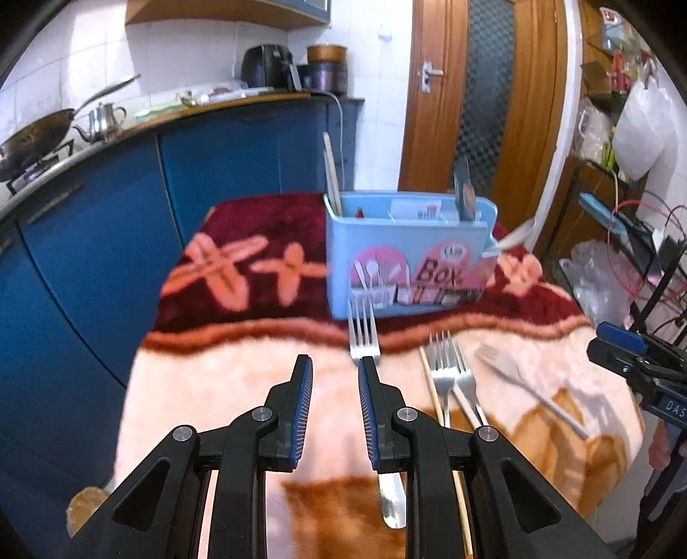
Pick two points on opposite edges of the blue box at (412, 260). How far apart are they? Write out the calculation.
Actual span ≈ 12.6 cm
Opposite edges: (410, 192), (414, 314)
Span in pixels = √((414 - 410)² + (314 - 192)²) = 122 px
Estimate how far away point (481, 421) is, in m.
0.179
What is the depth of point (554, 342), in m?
0.238
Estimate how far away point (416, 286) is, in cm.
24.8
